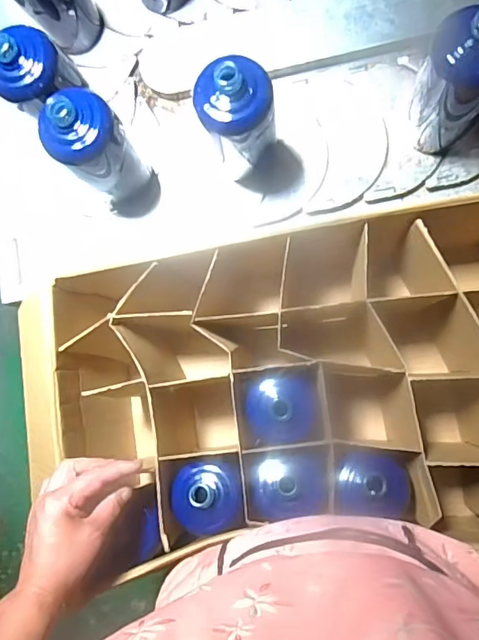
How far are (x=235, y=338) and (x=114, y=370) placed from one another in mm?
168

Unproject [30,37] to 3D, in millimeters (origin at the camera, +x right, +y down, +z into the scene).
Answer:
(-218, -294, 514)

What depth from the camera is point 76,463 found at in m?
0.493

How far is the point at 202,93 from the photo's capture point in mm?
486

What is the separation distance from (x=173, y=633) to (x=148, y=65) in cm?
66.5

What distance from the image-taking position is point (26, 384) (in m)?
0.683

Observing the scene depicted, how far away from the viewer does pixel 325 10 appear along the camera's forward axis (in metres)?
0.630

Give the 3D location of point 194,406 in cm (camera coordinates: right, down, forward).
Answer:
(-6.4, 12.3, 70.4)

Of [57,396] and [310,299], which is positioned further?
[310,299]

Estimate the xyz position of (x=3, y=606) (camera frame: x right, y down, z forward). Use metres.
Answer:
(-0.194, 0.236, 0.406)

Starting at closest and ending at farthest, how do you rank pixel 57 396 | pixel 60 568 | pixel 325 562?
pixel 325 562 → pixel 60 568 → pixel 57 396

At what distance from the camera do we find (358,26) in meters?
0.628

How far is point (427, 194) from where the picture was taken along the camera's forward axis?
24.34 inches

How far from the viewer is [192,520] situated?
524 mm

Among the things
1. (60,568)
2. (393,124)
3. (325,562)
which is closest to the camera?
(325,562)

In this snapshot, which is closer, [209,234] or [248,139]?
[248,139]

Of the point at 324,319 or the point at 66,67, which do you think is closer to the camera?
the point at 66,67

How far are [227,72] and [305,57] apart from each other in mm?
220

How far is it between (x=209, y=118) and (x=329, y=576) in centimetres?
42.3

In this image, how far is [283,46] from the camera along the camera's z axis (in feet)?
2.074

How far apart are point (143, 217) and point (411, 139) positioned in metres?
0.358

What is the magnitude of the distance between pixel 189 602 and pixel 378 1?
2.268ft

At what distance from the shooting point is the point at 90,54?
0.689 meters
